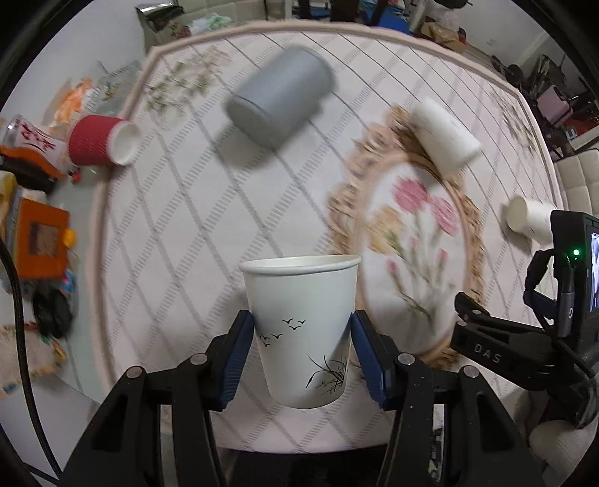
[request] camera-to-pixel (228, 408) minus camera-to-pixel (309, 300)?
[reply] About 12.2 cm.
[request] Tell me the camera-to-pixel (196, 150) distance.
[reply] About 24.2 cm.
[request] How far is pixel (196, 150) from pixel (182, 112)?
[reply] About 8.1 cm.
